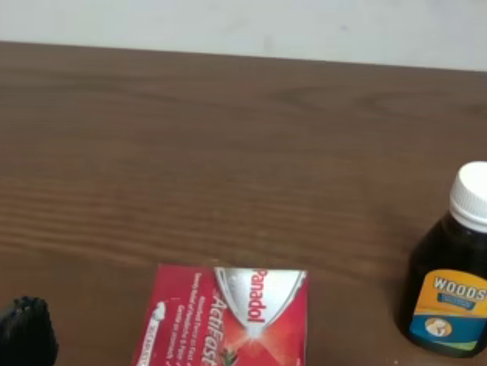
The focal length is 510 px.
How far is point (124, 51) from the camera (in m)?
0.624
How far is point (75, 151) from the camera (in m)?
0.441
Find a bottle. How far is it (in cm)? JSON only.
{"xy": [459, 272], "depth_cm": 24.7}
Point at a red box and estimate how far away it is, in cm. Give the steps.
Location: (219, 365)
Endpoints: (143, 338), (304, 343)
Span in pixels = sqrt((304 - 143)**2 + (343 - 338)**2) = 161 px
Real span ~ 8.0 cm
Distance from the camera = focal length * real span / span in pixels = 510 * 8.0 / 161 = 25.3 cm
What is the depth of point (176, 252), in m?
0.343
